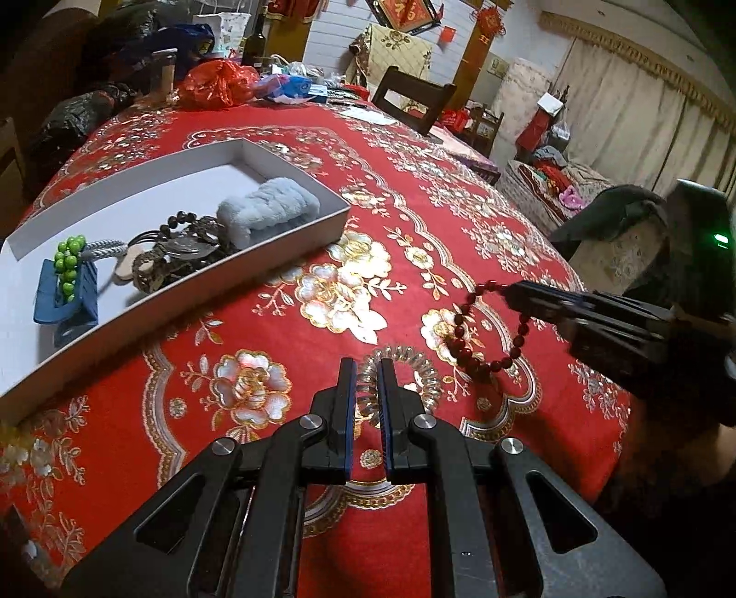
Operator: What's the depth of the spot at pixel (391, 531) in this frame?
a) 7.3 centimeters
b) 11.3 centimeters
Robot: b
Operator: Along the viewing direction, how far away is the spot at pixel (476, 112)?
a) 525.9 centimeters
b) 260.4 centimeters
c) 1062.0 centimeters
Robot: b
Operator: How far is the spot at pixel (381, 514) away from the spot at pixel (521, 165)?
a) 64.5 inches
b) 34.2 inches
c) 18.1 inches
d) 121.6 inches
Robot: d
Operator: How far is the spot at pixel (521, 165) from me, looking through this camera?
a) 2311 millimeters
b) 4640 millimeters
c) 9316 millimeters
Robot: a
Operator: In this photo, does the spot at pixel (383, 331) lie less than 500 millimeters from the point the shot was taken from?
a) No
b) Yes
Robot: b
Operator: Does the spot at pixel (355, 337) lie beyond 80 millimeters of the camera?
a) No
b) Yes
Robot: b
